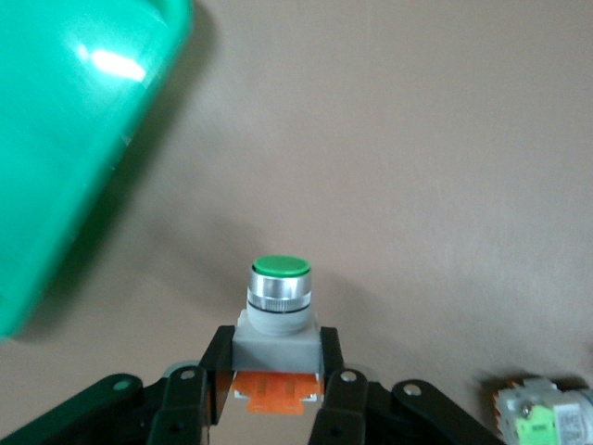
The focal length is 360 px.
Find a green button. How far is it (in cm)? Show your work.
Position in the image: (279, 266)
Edges: (253, 266), (309, 266)
Span in pixels = 309 - 253 = 56 px
Physical span ≈ 2.3 cm
Depth = focal length · physical span / span in pixels = 360 · 2.3 / 56 = 14.8 cm
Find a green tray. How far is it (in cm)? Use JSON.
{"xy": [85, 64], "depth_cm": 22.3}
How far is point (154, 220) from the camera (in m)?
0.23
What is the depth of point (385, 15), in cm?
21.1
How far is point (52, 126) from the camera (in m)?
0.23
